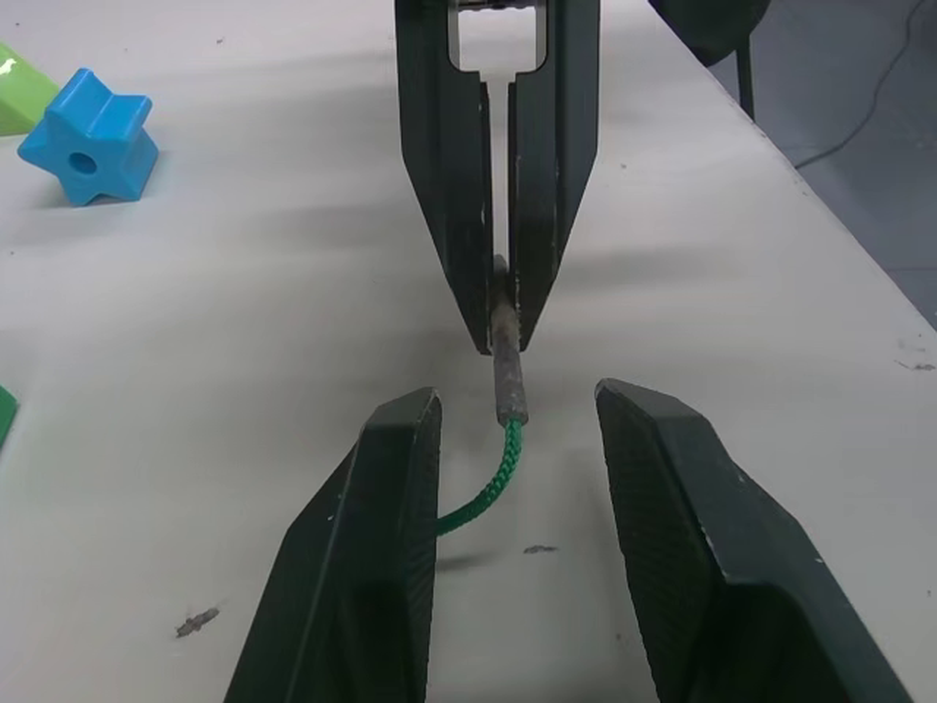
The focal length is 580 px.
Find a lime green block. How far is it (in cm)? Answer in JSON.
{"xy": [27, 91], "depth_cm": 22.0}
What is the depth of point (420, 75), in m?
0.102
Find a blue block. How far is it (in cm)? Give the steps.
Position in the image: (92, 142)
Opposite edges: (65, 191), (134, 96)
Apparent span = sqrt((134 - 65)^2 + (191 - 96)^2) = 117 px
Real span ≈ 3.8 cm
Depth = focal length * real span / apparent span = 580 * 3.8 / 117 = 18.8 cm
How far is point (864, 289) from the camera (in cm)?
14.5
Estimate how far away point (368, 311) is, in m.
0.146
